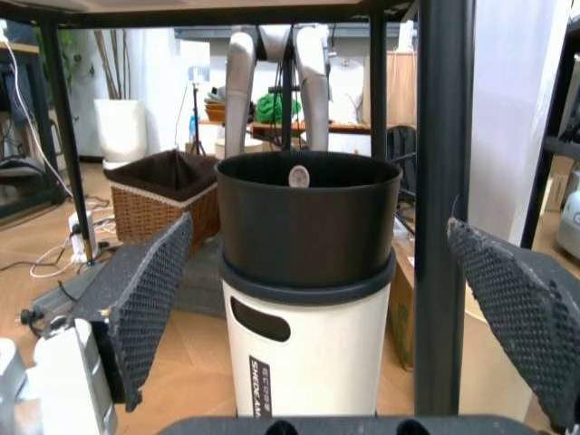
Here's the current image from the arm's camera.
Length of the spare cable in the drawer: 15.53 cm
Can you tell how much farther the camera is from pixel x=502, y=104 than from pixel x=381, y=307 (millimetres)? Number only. 426
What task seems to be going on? The gripper seems to be reaching toward the bin, perhaps to grasp it or drop something in it, though the exact task isn't clear.
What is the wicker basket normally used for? It is normally used for holding or storing household items.
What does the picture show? A black and white bin stands between two dark textured gripper fingers under a black-framed table or shelf, with a wicker basket, a potted plant and robot arms in the room behind.
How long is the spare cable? The spare cable is 15.53 cm long.
